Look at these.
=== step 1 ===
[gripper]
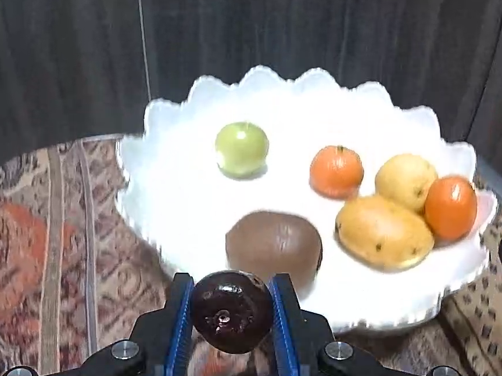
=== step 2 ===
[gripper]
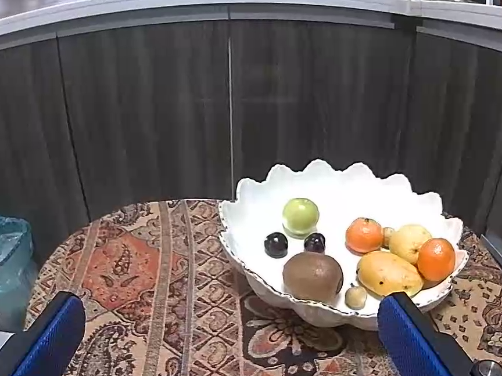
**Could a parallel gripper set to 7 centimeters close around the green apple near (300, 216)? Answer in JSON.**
{"answer": true}

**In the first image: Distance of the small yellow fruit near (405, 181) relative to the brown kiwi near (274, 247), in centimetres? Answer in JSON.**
{"answer_cm": 12.1}

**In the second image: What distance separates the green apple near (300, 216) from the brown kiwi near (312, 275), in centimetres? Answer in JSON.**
{"answer_cm": 11.8}

